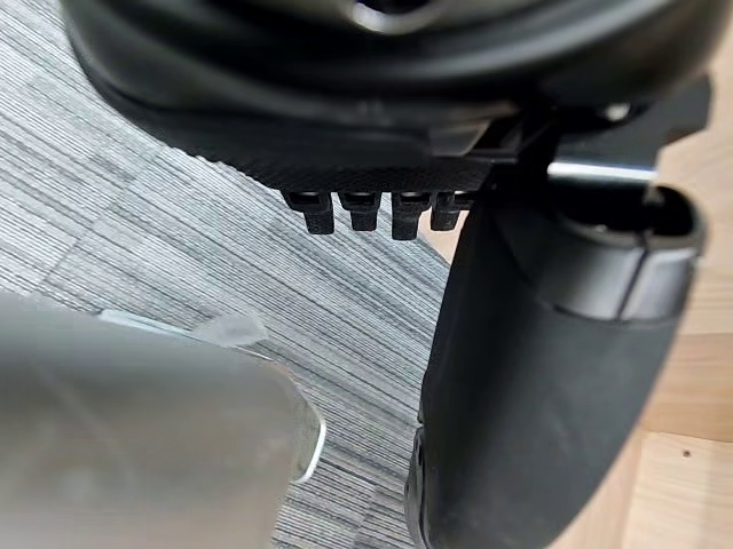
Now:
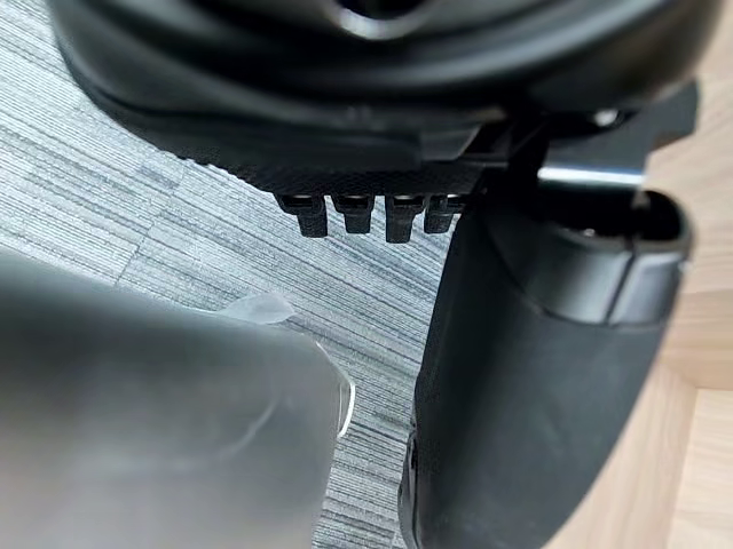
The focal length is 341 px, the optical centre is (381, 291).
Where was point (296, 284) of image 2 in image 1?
[254, 296]
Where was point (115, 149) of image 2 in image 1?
[67, 132]
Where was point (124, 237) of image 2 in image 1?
[63, 228]
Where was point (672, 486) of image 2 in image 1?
[621, 529]
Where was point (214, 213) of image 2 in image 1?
[171, 212]
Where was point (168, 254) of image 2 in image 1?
[112, 251]
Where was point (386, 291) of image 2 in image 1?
[352, 311]
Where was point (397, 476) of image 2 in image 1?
[347, 513]
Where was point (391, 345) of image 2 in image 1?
[351, 370]
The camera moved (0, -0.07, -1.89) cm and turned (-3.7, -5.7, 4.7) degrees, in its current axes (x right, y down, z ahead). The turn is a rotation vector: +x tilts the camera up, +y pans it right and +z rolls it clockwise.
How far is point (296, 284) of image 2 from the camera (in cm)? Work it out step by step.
Match in image 1: (254, 296)
Lens distortion: small
With the camera's turn undone = (254, 296) rotated by (3.7, 5.7, -4.7) degrees = (291, 283)
Shift in x = 291 − 296 = -5 px, too small to triangulate
Depth by eye ≈ 48.4 cm
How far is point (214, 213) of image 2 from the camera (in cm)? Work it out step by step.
Match in image 1: (171, 212)
Lens distortion: small
With the camera's turn undone = (171, 212) rotated by (3.7, 5.7, -4.7) degrees = (206, 209)
Shift in x = 206 − 214 = -8 px, too small to triangulate
Depth by eye ≈ 45.4 cm
